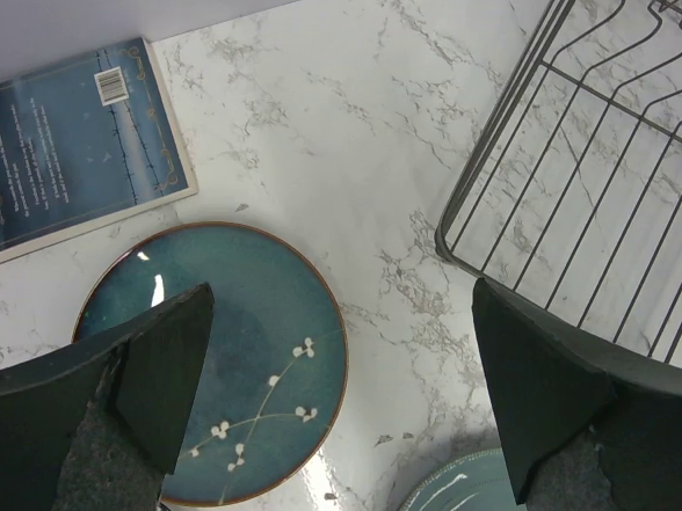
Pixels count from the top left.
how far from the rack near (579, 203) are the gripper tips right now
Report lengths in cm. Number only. 33
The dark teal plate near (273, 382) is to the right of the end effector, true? nope
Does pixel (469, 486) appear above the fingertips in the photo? nope
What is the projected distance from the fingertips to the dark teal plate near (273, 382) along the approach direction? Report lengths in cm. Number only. 6
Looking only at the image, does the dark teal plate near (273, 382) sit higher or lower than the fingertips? lower
